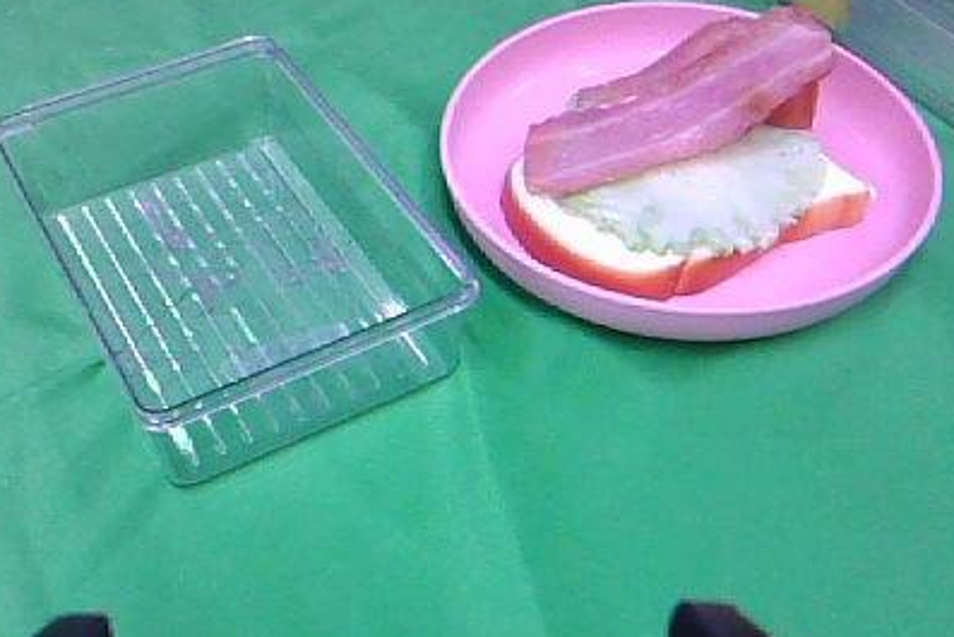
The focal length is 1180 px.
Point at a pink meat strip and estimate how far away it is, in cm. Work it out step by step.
Pixel: (690, 106)
Edge pixels: (528, 180), (830, 36)
Apparent size = sqrt((830 - 528)**2 + (180 - 36)**2) = 335 px
Actual size ~ 14.3 cm
Depth = focal length * actual size / apparent size = 1180 * 14.3 / 335 = 50.4 cm
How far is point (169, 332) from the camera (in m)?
0.49
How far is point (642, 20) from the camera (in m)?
0.58
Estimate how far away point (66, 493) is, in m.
0.44
